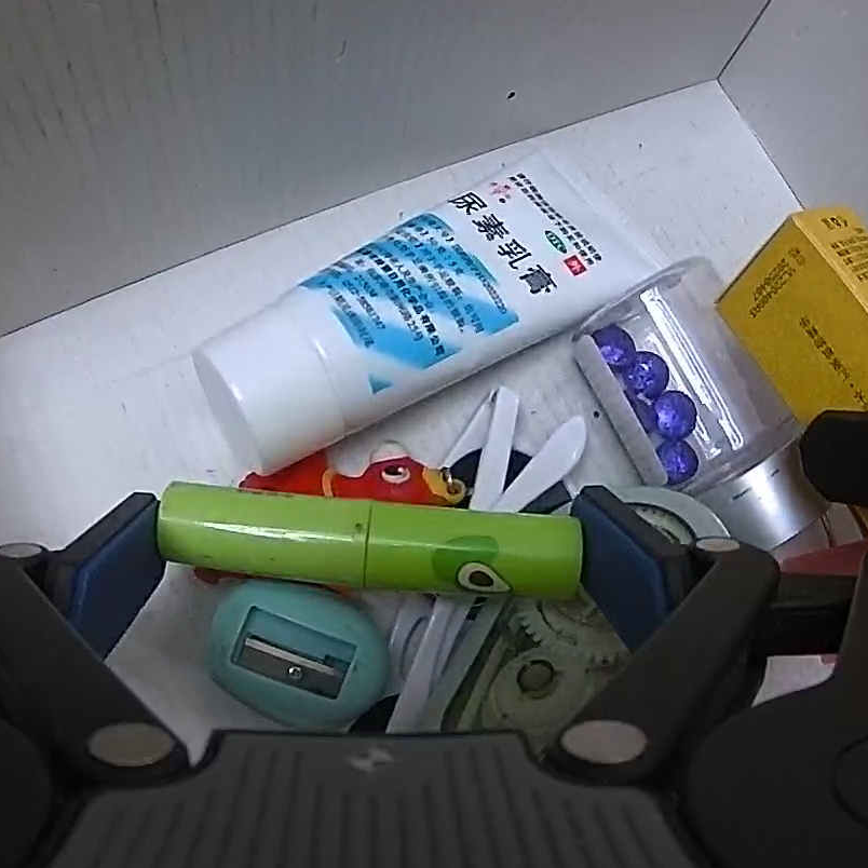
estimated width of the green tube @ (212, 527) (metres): 0.016
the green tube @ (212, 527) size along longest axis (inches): 2.9
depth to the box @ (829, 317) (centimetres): 14.5
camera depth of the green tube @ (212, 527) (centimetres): 13.5
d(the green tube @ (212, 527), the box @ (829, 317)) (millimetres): 126
